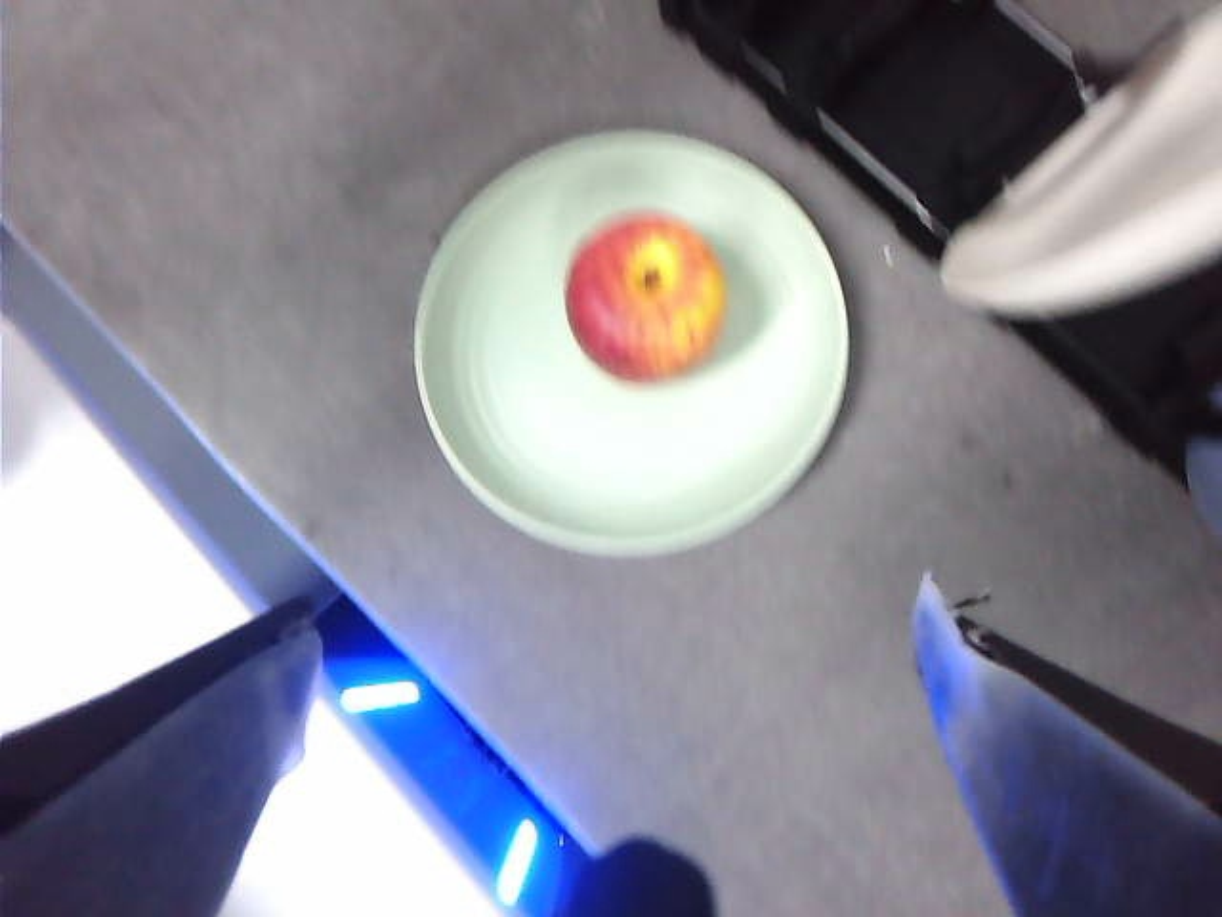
Can the hand, opened 0.1 m, get around the apple seen at <646, 281>?
Answer: Yes.
How wide must the gripper open to fit around the green plate seen at <587, 459>?
Answer: 0.199 m.
If you measured straight from the green plate seen at <587, 459> to the apple seen at <646, 281> with a ruler, what would you get?
Answer: 0.095 m.
